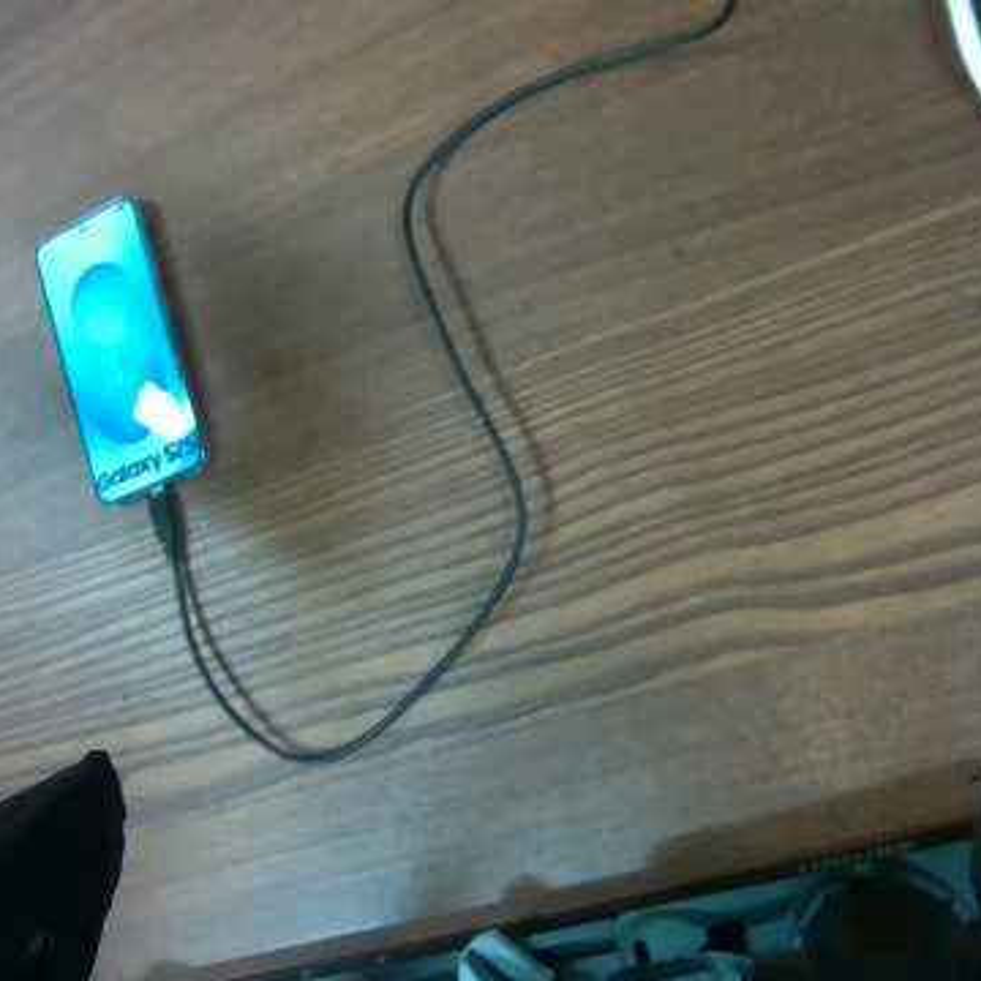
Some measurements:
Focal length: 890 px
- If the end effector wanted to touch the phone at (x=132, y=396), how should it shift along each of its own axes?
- 21.1 cm left; 7.0 cm down; 34.6 cm forward
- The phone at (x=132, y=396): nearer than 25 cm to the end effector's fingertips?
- No
